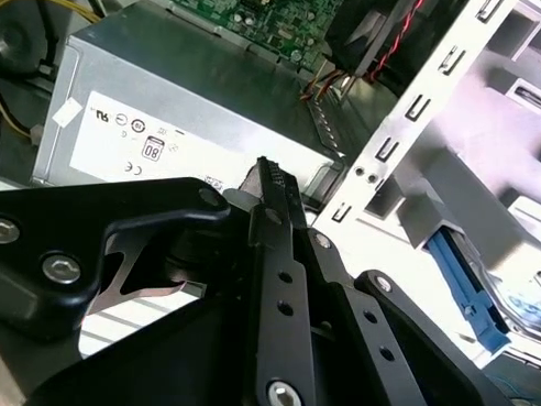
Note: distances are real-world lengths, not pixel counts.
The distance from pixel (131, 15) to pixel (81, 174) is 107 mm.
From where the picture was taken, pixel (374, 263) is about 452 mm away.
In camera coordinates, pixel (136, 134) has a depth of 205 mm.
